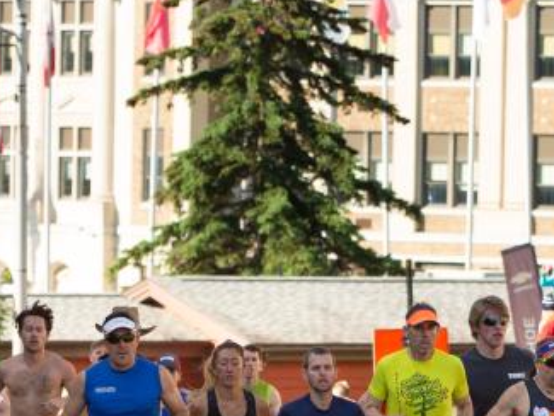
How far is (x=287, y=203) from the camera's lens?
61799 millimetres

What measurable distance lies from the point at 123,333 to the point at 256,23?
44.4 metres

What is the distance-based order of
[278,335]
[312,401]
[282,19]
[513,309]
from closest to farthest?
[312,401], [513,309], [278,335], [282,19]

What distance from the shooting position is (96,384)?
17800 millimetres

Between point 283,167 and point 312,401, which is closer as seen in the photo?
point 312,401

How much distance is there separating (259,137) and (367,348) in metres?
18.0

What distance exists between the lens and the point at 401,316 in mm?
46116

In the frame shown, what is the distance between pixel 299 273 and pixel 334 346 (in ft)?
54.3

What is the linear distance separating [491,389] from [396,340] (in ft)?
37.3

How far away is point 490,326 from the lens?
18392 mm

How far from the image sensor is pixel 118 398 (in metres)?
17.7

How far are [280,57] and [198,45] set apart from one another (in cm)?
167

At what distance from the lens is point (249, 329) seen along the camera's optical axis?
45291 millimetres

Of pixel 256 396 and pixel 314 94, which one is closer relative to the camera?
pixel 256 396

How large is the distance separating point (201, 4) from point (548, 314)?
3077 cm

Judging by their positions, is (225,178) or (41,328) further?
(225,178)

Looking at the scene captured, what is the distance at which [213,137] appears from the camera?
62358 millimetres

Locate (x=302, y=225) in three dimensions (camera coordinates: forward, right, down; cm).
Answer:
(6215, 49, 34)

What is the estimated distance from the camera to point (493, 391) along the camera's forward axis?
60.0ft

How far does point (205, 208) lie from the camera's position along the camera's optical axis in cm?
6299

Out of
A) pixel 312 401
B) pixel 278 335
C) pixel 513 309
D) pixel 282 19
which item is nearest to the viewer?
pixel 312 401

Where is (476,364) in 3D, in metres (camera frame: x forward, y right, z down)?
(18.42, 1.13, 0.88)

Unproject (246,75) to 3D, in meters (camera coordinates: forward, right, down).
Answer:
(62.18, -0.59, -2.52)
